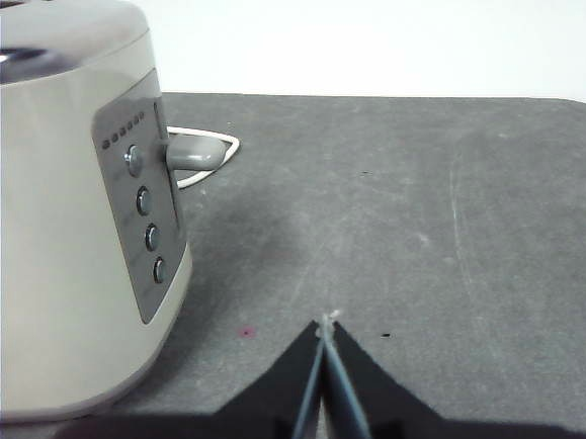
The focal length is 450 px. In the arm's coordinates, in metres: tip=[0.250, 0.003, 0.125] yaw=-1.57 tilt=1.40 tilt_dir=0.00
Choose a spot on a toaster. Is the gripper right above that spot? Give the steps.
Toaster: pixel (61, 203)
Spot straight below the gripper: below the image
Offset right in the image ≈ -0.102 m
Offset up in the image ≈ 0.052 m
Image right, in the arm's axes = (cos(yaw), sin(yaw)) = (cos(-1.57), sin(-1.57)) = (0.001, -1.000)
Image up, in the arm's axes = (-sin(yaw), cos(yaw)) = (1.000, 0.001)
Move = offset right × image right + offset up × image up = -0.102 × (0.001, -1.000) + 0.052 × (1.000, 0.001) = (0.052, 0.102) m
Goal = tip + move = (0.250, 0.003) + (0.052, 0.102) = (0.302, 0.105) m
Length of the move = √(0.052² + 0.102²) = 0.114 m
Lined up (within 0.02 m)? 0.114 ≥ 0.02, so no
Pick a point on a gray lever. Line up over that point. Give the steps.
Gray lever: pixel (193, 152)
Spot straight below the gripper: below the image
Offset right in the image ≈ -0.076 m
Offset up in the image ≈ 0.137 m
Image right, in the arm's axes = (cos(yaw), sin(yaw)) = (cos(-1.57), sin(-1.57)) = (0.001, -1.000)
Image up, in the arm's axes = (-sin(yaw), cos(yaw)) = (1.000, 0.001)
Move = offset right × image right + offset up × image up = -0.076 × (0.001, -1.000) + 0.137 × (1.000, 0.001) = (0.137, 0.076) m
Goal = tip + move = (0.250, 0.003) + (0.137, 0.076) = (0.387, 0.079) m
Length of the move = √(0.137² + 0.076²) = 0.157 m
Lined up before moving (within 0.02 m)? 0.157 ≥ 0.02, so no
